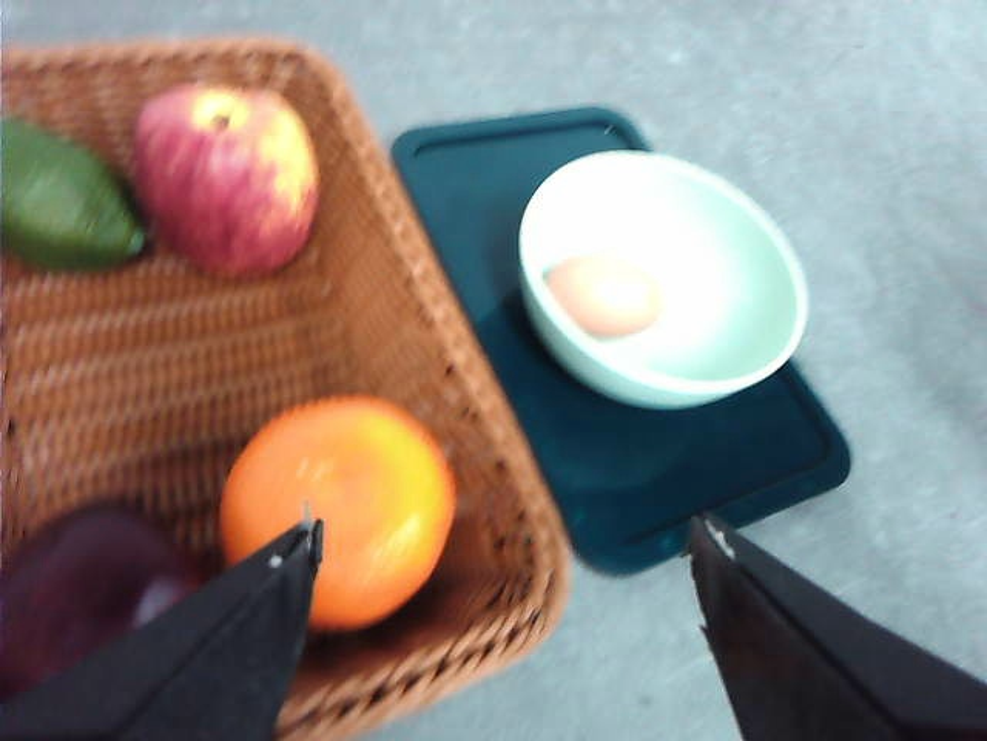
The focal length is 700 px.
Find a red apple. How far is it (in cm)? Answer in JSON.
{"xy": [224, 155], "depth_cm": 26.7}
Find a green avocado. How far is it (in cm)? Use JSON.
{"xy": [70, 219], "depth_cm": 27.0}
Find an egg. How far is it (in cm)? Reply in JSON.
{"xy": [611, 297], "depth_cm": 33.8}
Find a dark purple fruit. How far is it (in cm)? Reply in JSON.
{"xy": [97, 571], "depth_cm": 19.6}
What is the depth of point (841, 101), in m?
0.54
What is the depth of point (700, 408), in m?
0.36
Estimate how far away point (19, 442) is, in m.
0.26
